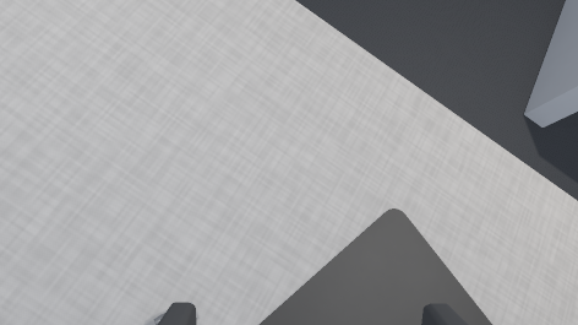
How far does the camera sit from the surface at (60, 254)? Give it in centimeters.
The depth is 35.5 cm.
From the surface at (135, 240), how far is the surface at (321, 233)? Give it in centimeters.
That's roughly 17.1 cm.
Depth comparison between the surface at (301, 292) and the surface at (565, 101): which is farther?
My answer is the surface at (565, 101).
